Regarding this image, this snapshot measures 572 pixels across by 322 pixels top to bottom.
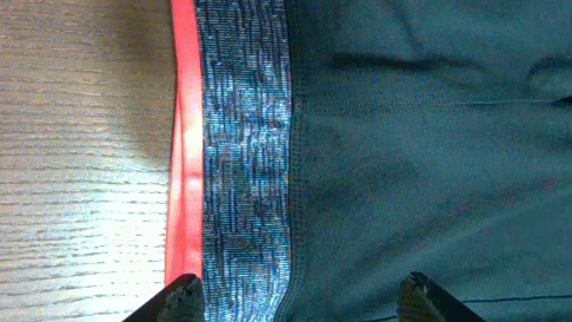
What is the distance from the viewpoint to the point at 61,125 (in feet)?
0.504

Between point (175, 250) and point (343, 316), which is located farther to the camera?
point (343, 316)

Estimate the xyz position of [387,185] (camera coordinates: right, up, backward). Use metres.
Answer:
(0.052, -0.013, -0.194)

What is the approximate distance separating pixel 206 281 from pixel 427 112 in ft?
0.441

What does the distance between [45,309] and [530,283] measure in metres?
0.263

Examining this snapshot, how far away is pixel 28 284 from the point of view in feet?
0.536

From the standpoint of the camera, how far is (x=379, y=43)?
177mm

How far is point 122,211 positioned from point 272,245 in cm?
6.8

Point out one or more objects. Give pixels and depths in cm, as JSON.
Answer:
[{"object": "waistband", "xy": [241, 122], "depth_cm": 16.9}]

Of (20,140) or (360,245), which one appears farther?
(360,245)

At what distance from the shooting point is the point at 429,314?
2.92 inches

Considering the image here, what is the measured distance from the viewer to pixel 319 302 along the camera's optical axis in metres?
0.198

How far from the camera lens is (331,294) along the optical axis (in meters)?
0.198

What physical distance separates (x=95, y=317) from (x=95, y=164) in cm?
7.0

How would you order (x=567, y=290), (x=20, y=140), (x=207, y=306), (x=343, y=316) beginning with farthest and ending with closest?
1. (x=567, y=290)
2. (x=343, y=316)
3. (x=207, y=306)
4. (x=20, y=140)

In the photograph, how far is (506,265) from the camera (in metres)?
0.224

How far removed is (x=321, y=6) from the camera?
0.552 feet

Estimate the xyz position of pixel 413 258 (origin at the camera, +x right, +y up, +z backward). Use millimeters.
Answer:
(70, -53, -206)
